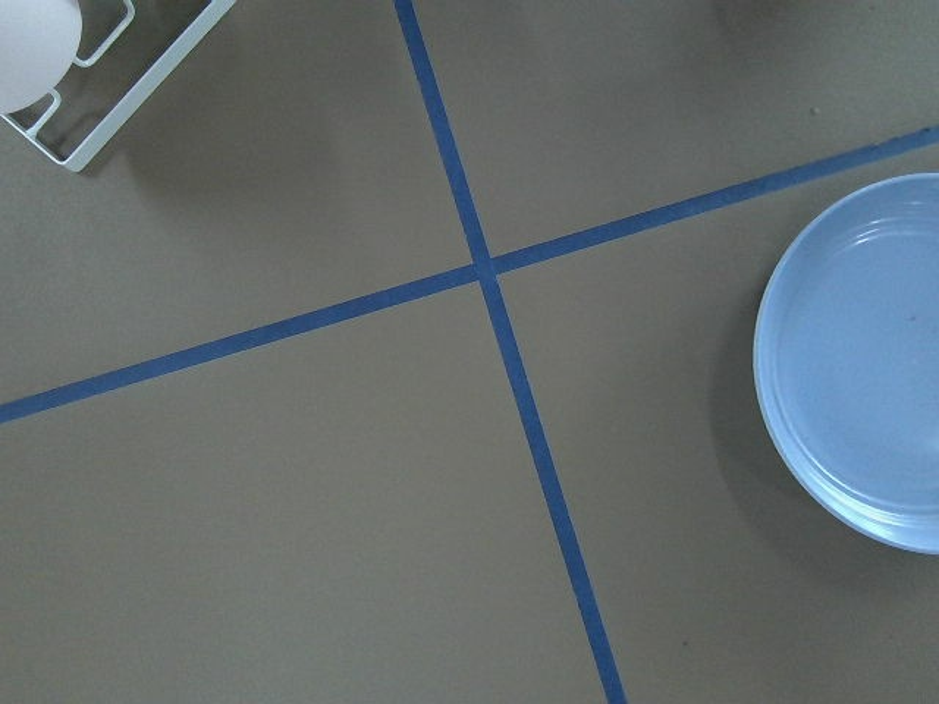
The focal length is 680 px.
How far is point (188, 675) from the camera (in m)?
0.370
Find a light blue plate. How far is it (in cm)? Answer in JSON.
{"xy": [866, 367], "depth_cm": 38.0}
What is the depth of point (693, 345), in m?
0.382
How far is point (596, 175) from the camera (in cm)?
38.4
